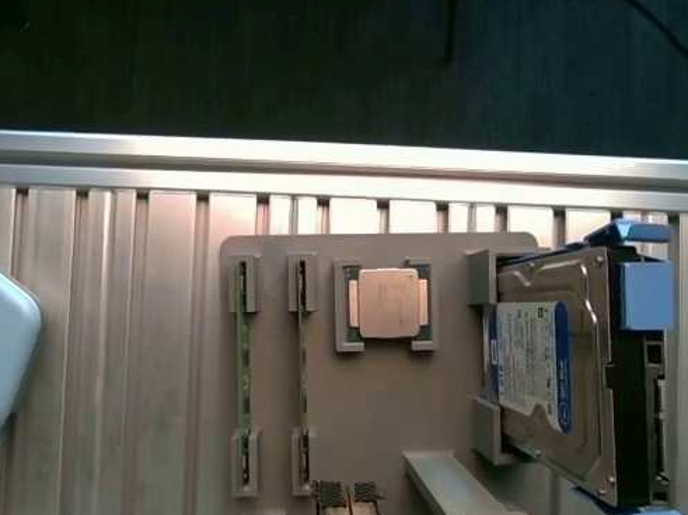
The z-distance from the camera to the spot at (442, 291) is 0.360 meters.
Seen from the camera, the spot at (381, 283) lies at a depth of 0.344 meters.
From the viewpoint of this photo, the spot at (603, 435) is 0.216 meters away.
